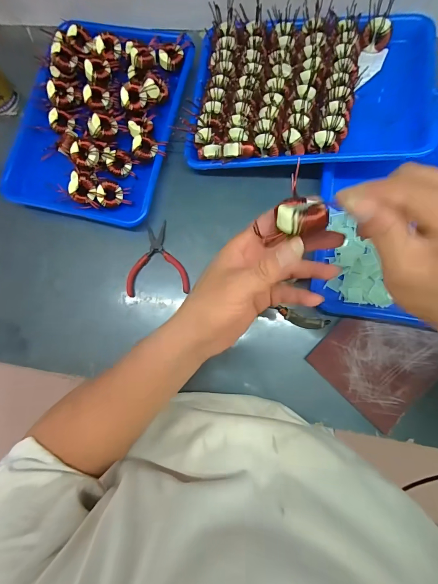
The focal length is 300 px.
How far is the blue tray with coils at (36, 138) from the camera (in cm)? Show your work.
Opposite edges: (124, 27), (68, 215)
Physical size ≈ 30.8 cm
Size in the image = √((124 − 68)² + (215 − 27)²) = 196 px
Distance from the camera = focal length × physical size / size in the image = 300 × 30.8 / 196 = 47.1 cm
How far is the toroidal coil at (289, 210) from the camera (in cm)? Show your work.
Opposite edges: (300, 164), (253, 230)
Physical size ≈ 6.6 cm
Size in the image = √((300 − 253)² + (230 − 164)²) = 81 px
Distance from the camera = focal length × physical size / size in the image = 300 × 6.6 / 81 = 24.4 cm
